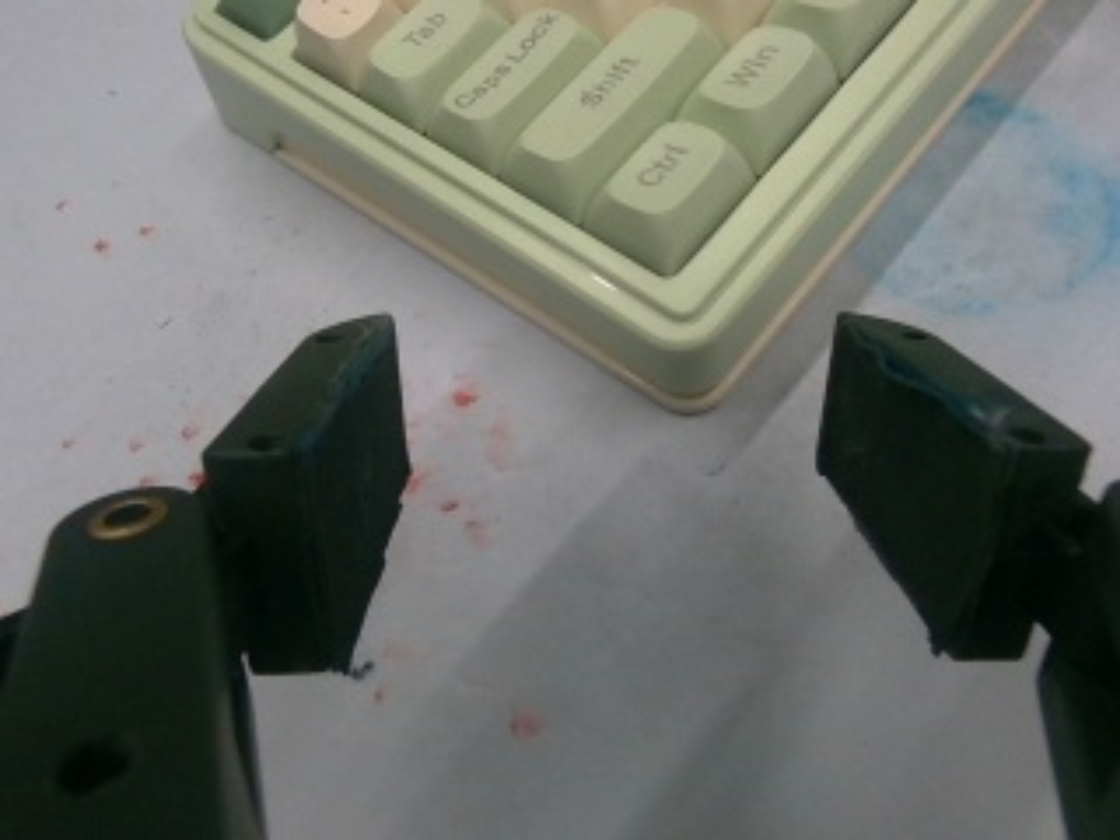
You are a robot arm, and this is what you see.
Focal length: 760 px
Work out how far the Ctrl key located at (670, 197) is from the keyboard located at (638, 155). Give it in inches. about 0.4 inches
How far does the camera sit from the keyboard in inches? about 4.7 inches
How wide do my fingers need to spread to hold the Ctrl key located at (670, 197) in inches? about 0.9 inches
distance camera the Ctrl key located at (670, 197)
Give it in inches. about 4.4 inches
